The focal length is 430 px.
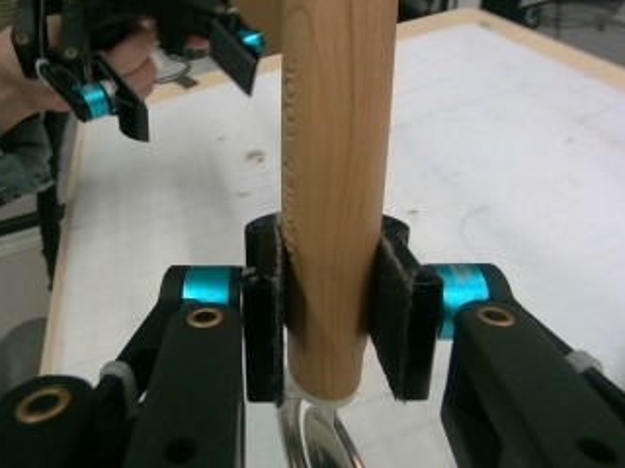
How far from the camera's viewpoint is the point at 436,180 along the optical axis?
1.115ft

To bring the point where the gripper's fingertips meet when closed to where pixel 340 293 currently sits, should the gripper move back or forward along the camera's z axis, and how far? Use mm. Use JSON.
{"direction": "back", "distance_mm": 22}

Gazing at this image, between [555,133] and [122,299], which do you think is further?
[555,133]

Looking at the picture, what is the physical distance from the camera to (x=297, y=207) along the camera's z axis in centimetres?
8.8

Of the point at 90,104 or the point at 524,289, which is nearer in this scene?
the point at 90,104

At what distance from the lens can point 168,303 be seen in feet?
0.263

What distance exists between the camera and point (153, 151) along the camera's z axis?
418mm

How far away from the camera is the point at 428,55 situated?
0.510 metres

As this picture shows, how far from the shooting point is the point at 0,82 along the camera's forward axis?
283 millimetres

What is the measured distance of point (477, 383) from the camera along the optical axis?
65 millimetres

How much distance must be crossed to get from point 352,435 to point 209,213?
20.2cm

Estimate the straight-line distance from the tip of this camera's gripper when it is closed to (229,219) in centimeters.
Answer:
22.7

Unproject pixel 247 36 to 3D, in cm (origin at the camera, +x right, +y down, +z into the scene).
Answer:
(-3.6, -10.9, 23.1)

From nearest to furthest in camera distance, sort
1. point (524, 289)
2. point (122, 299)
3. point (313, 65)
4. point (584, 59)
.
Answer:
point (313, 65) < point (524, 289) < point (122, 299) < point (584, 59)

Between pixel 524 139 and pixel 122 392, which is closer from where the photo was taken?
pixel 122 392

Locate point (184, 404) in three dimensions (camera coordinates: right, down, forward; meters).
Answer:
(-0.016, 0.021, 0.051)

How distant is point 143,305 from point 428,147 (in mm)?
264

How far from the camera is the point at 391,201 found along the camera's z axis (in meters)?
0.326

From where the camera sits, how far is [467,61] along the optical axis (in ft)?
1.596

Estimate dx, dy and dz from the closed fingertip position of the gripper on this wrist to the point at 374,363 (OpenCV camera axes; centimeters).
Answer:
(3.3, 6.2, 11.9)

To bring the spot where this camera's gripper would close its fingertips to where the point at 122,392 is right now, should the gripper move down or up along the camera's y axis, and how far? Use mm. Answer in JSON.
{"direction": "down", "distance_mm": 17}

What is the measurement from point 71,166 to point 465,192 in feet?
1.226

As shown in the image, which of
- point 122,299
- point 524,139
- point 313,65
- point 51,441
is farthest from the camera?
point 524,139

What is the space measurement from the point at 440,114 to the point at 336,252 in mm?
362

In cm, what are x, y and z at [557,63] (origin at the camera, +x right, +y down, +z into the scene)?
(25.4, -17.8, 46.0)

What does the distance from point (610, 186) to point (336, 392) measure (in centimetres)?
30.4

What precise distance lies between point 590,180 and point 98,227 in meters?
0.380
